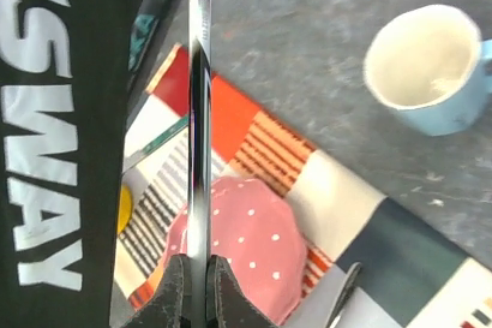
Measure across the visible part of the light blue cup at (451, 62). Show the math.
Real size: about 9.9 cm
Edge pixels: (428, 133), (467, 16)
Size in the image = sqrt((467 - 428)^2 + (133 - 16)^2) = 123 px
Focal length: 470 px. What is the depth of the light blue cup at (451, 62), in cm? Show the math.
Distance = focal length * real size / size in the image = 470 * 9.9 / 123 = 37.8 cm
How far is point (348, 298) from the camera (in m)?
0.468
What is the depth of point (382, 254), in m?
0.456
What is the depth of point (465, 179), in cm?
42.4
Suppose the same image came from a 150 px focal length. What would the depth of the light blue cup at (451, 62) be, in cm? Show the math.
Distance = focal length * real size / size in the image = 150 * 9.9 / 123 = 12.1 cm
